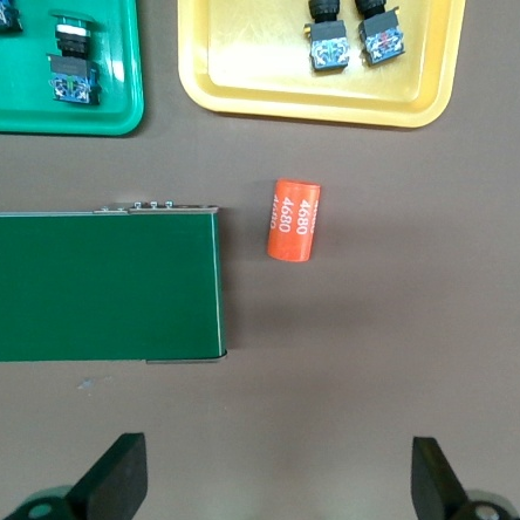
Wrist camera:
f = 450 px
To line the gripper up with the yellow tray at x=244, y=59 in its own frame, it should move 5.5 cm to the left and 24.9 cm up.
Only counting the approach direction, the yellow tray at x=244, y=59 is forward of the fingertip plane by 31.8 cm.
